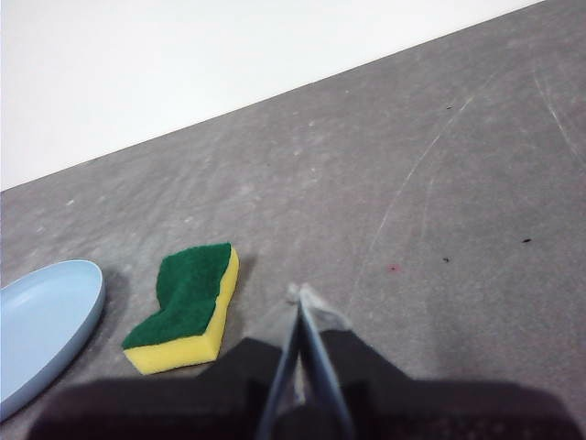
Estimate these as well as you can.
longest dimension the cloth
Give it in mm. Digits only.
109
